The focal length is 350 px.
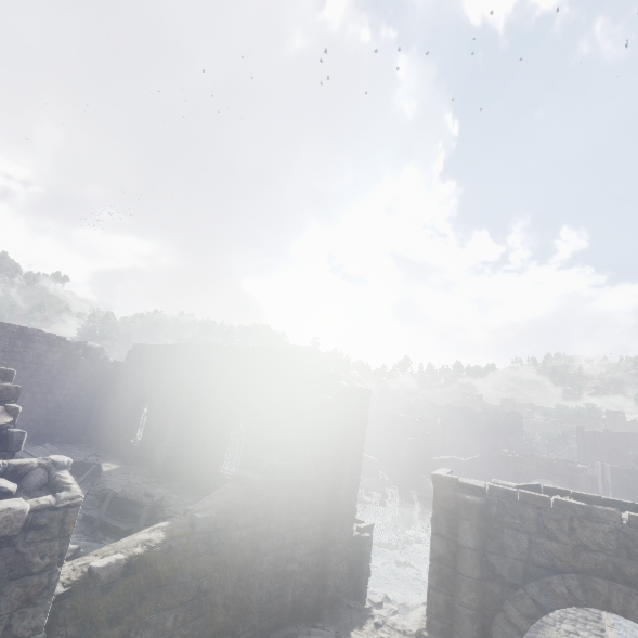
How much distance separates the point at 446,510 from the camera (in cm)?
906

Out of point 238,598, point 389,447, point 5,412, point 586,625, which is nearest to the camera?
point 5,412

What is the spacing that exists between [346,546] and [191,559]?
6543 mm

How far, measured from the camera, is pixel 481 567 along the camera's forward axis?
325 inches

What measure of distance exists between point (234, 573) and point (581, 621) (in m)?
17.2

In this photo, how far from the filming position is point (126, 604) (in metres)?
6.51

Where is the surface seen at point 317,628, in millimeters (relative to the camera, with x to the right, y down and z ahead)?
(-23, 9166, 9952)

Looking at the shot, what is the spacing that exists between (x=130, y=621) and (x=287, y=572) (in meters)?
4.80

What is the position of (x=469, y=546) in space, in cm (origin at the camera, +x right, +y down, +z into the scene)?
(374, 572, 837)

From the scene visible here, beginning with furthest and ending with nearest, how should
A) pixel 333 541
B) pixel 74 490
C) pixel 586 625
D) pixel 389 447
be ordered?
1. pixel 389 447
2. pixel 586 625
3. pixel 333 541
4. pixel 74 490

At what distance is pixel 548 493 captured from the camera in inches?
388

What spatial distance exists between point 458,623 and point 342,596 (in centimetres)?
522

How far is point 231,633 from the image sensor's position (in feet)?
27.6

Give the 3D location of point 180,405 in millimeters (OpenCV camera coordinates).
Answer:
(-7197, 4675, 18150)

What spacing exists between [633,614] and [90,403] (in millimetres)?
27652

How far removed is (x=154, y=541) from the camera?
23.5ft

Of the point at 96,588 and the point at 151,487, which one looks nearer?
the point at 96,588

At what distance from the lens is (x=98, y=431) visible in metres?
22.9

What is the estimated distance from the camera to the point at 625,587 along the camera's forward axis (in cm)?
696

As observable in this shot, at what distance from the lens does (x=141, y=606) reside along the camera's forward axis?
6.65 meters

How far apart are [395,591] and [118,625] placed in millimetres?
18888

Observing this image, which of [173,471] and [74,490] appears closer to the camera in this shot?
[74,490]
